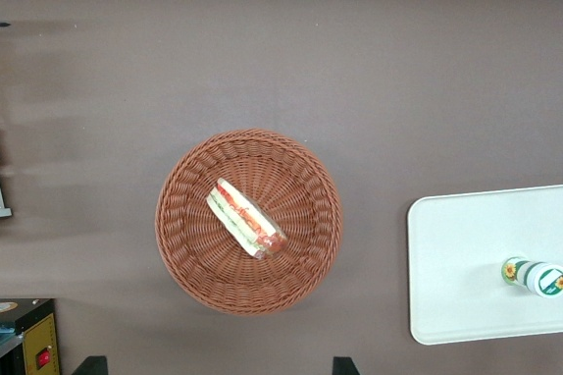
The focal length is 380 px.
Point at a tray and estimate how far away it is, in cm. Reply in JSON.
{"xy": [455, 266], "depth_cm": 64.9}
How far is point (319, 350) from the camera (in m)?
0.67
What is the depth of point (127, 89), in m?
0.60
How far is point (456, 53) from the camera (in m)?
0.60
